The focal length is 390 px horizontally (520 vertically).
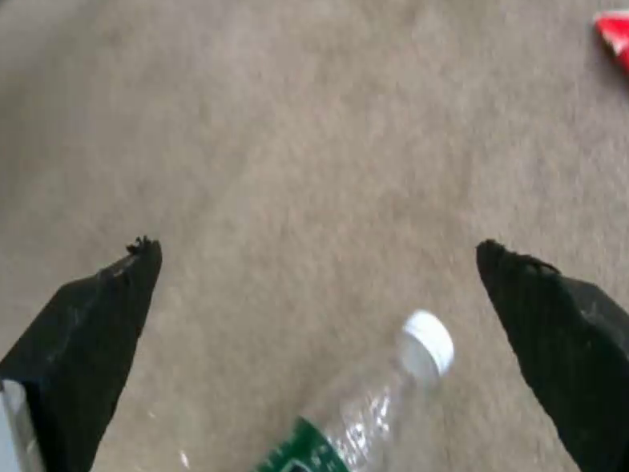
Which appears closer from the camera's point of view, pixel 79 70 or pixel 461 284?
pixel 461 284

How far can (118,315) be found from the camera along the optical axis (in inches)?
3.75

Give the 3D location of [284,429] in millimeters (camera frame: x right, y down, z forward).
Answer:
(-19, 92, 244)

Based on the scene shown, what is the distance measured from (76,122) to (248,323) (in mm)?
252

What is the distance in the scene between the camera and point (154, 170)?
0.343 metres

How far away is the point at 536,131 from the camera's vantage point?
338 millimetres

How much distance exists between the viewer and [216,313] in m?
0.281

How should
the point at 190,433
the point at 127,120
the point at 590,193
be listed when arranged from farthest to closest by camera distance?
the point at 127,120
the point at 590,193
the point at 190,433

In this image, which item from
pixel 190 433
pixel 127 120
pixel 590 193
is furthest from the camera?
pixel 127 120

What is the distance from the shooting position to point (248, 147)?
34.8 centimetres

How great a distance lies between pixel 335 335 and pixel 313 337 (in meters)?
0.015

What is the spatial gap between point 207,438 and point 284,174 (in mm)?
170

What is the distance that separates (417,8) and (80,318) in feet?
1.375

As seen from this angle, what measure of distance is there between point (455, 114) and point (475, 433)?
0.206 meters

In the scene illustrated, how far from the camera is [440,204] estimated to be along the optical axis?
1.021ft

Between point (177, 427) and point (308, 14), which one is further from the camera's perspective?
point (308, 14)

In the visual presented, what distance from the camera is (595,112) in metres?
0.343

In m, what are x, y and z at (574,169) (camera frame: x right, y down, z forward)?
(0.203, -0.039, 0.319)

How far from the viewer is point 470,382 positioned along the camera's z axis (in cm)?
25.1

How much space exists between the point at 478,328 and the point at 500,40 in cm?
23.3

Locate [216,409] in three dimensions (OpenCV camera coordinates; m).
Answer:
(-0.064, 0.086, 0.251)

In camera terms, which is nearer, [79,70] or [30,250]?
[30,250]

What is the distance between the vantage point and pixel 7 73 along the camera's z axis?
41.7 cm
